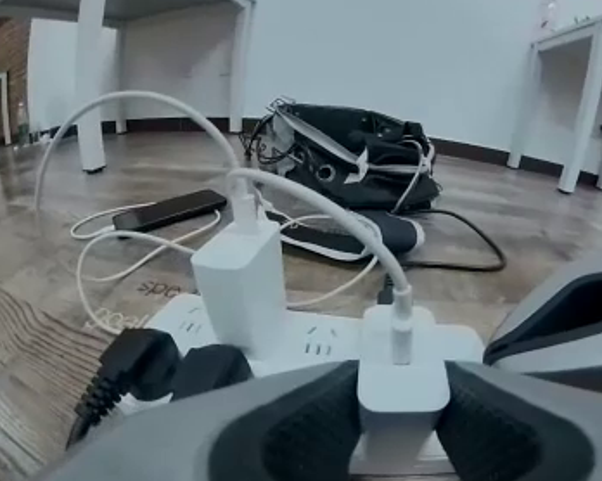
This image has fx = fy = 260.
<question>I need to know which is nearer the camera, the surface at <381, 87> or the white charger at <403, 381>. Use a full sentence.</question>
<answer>For the surface at <381, 87> versus the white charger at <403, 381>, closer to the camera is the white charger at <403, 381>.</answer>
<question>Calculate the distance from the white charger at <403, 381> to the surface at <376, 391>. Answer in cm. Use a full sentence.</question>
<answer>A string stretched from the white charger at <403, 381> to the surface at <376, 391> would measure 1.0 centimetres.</answer>
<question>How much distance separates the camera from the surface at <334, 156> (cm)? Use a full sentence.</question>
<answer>The surface at <334, 156> sits 40.9 centimetres from the camera.</answer>
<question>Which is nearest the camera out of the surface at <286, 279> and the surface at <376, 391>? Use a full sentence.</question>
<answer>Of the surface at <286, 279> and the surface at <376, 391>, nearest the camera position is the surface at <376, 391>.</answer>
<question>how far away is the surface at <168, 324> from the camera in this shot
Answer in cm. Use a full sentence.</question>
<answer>The photo places the surface at <168, 324> at a depth of 17.7 centimetres.</answer>
